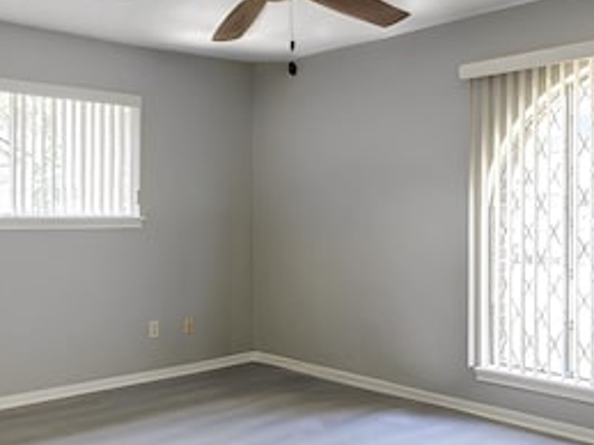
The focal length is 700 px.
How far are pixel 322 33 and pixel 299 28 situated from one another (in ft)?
0.62

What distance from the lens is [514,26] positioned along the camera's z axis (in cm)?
403

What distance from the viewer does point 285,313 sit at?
537 centimetres

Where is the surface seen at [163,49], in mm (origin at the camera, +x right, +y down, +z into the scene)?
(-957, -1229, 4873)

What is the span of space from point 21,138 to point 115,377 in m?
1.70

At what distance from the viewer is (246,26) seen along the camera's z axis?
10.0 ft

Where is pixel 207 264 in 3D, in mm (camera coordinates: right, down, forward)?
(-694, 321, 5252)

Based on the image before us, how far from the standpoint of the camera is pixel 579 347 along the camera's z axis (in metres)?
3.88

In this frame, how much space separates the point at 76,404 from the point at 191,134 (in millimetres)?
2086

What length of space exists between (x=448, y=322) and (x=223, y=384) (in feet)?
5.13

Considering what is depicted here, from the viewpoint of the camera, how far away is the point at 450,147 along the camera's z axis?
4.35 metres

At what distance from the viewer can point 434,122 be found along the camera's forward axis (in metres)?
4.43

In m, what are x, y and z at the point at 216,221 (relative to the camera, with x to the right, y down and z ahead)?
(-0.63, -0.01, 5.31)

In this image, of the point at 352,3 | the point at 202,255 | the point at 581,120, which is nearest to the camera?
the point at 352,3

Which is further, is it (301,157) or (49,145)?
(301,157)

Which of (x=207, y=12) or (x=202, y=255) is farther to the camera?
(x=202, y=255)

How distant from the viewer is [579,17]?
3.78 meters

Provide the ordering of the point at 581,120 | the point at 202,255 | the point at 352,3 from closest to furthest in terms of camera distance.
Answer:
1. the point at 352,3
2. the point at 581,120
3. the point at 202,255

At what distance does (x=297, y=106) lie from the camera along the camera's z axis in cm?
524

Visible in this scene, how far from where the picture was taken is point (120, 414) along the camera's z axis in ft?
13.2

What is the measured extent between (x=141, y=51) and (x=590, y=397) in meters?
3.49

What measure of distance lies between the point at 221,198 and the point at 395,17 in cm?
271

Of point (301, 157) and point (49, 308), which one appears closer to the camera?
point (49, 308)
